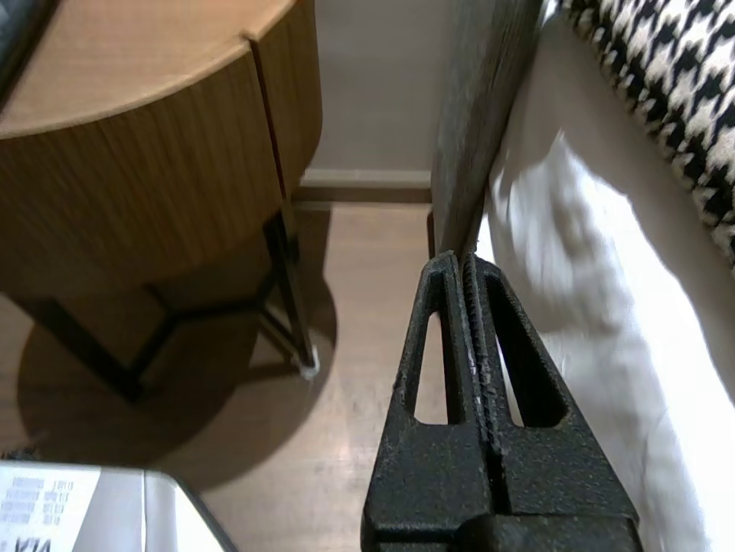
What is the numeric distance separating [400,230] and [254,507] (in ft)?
2.167

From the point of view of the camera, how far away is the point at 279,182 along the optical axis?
43.9cm

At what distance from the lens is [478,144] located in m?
0.488

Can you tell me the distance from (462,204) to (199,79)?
1.120 feet

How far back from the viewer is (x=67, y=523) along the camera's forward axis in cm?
53.2

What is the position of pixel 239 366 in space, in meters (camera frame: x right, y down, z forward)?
(-0.246, 0.175, 0.978)

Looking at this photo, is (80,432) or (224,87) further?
(80,432)

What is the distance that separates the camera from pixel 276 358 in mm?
985

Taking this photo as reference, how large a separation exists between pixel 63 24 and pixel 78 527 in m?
0.477

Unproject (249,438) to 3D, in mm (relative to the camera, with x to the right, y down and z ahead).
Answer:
(-207, 289, 895)

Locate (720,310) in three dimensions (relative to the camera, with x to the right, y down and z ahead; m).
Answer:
(0.197, 0.019, 0.260)

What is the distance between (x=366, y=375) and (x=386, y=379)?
42mm

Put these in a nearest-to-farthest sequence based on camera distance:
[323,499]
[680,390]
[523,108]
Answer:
[680,390]
[523,108]
[323,499]

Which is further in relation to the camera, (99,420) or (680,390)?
(99,420)

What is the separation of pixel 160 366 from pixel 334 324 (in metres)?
0.341

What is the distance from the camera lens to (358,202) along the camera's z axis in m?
1.231

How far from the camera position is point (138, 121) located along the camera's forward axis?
312 mm

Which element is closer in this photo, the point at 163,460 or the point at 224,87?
the point at 224,87

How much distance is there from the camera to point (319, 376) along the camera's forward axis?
37.78 inches

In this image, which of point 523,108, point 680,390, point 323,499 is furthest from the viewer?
point 323,499

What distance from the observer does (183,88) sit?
1.035 feet

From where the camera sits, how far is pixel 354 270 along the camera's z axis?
3.648 feet

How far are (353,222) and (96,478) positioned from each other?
77.4cm
